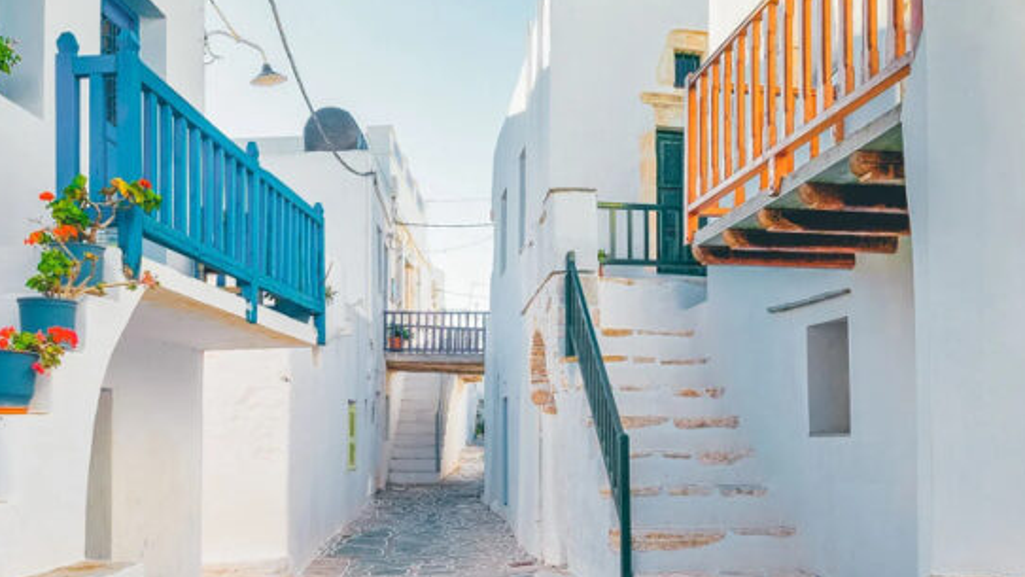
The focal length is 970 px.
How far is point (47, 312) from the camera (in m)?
3.19
